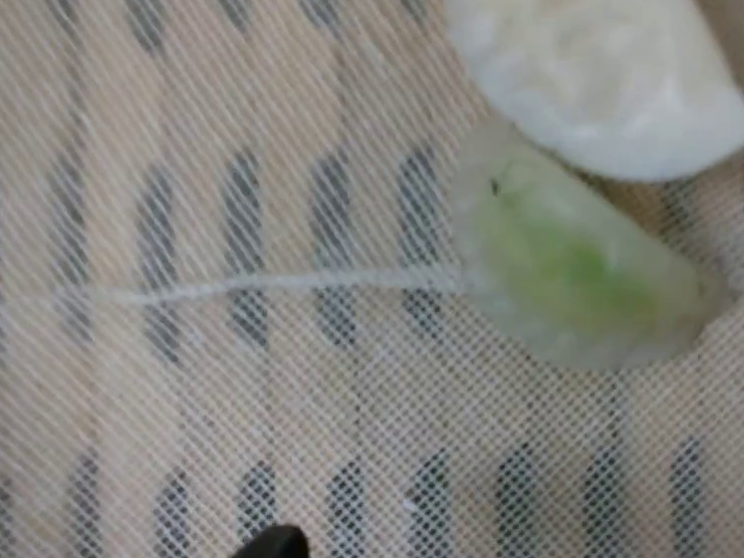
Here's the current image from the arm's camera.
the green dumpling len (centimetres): 4.1
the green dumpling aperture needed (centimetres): 2.5
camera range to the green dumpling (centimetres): 12.3
